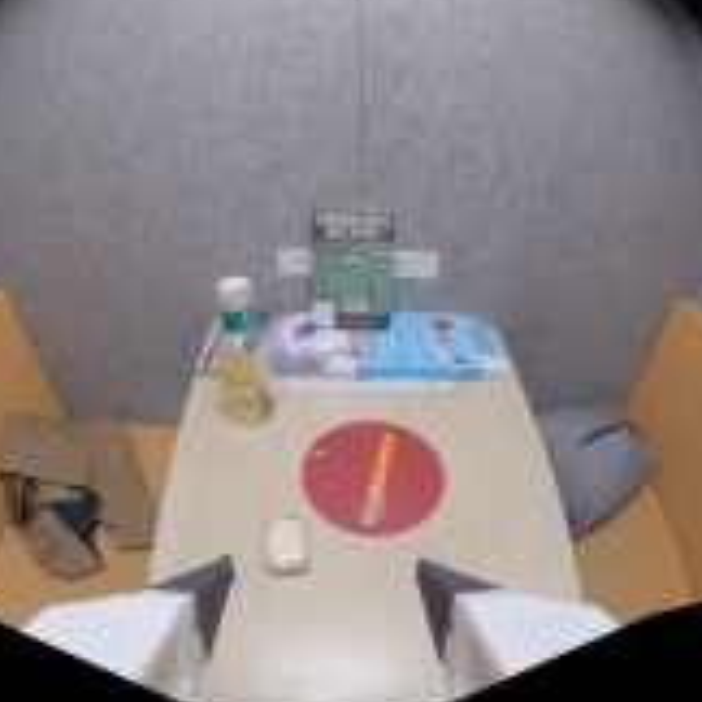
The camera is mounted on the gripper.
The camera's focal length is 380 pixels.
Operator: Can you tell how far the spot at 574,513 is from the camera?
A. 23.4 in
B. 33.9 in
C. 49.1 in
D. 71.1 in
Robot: A. 23.4 in
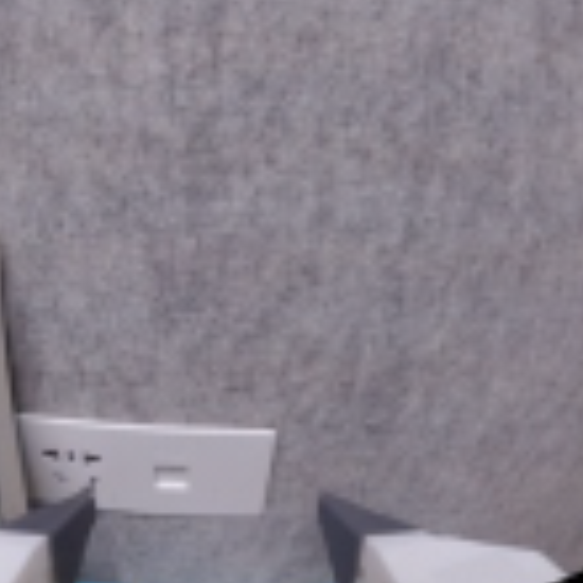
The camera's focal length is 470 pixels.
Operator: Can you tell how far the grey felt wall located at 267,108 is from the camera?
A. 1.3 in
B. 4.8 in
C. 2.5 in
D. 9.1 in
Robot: B. 4.8 in
